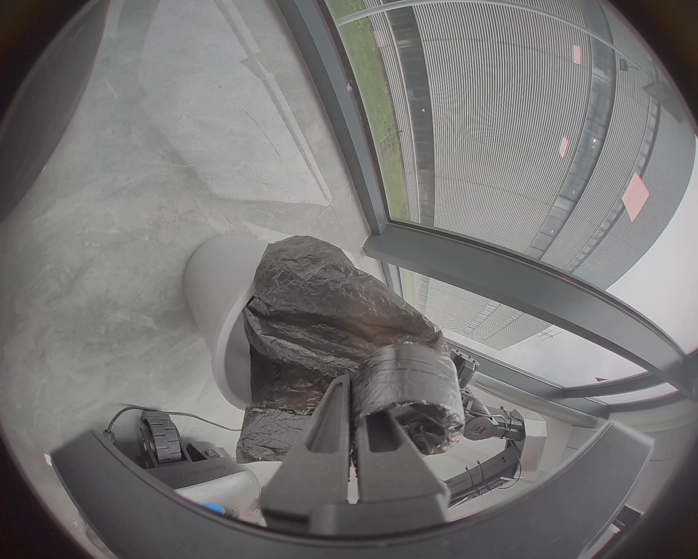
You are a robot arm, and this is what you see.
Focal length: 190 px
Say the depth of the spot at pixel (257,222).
0.360 m

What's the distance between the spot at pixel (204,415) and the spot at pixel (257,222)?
0.519 m

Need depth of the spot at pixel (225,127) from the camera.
0.229 m

